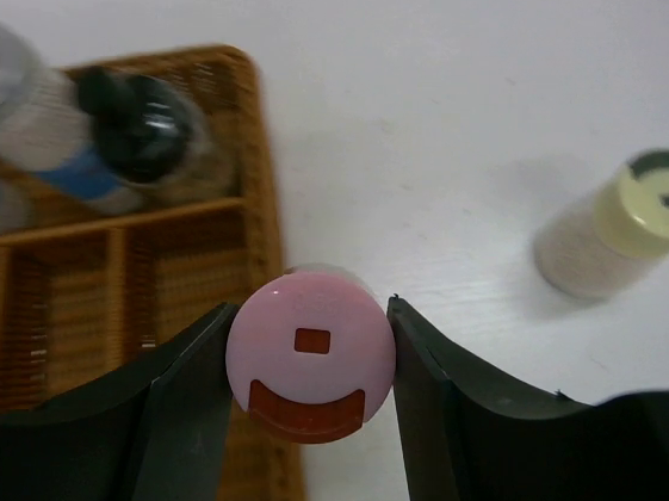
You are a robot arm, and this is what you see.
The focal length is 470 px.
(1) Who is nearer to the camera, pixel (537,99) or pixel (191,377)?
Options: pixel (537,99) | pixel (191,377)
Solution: pixel (191,377)
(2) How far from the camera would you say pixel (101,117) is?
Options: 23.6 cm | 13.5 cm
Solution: 23.6 cm
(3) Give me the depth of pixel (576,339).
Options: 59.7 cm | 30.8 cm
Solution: 30.8 cm
